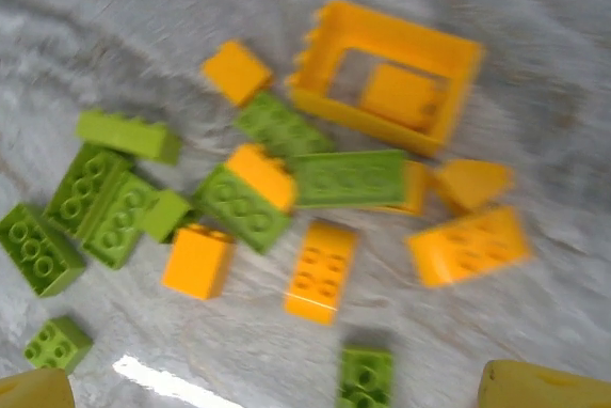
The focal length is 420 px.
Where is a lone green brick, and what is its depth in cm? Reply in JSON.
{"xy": [365, 402], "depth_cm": 25.0}
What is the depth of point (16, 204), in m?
0.294
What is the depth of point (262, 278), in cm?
28.3
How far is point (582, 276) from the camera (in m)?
0.251
